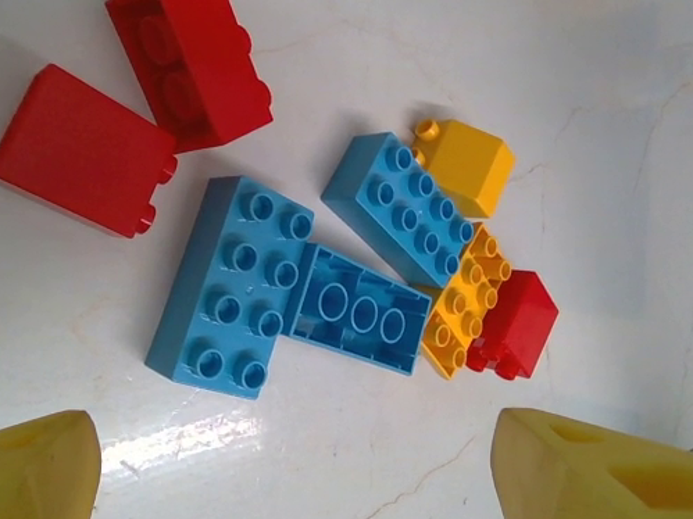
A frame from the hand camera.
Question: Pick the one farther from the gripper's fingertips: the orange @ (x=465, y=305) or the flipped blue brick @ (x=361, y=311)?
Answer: The orange.

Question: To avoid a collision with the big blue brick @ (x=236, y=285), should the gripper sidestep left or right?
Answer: Right.

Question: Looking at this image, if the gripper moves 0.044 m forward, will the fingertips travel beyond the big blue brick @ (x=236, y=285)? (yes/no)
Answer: No.

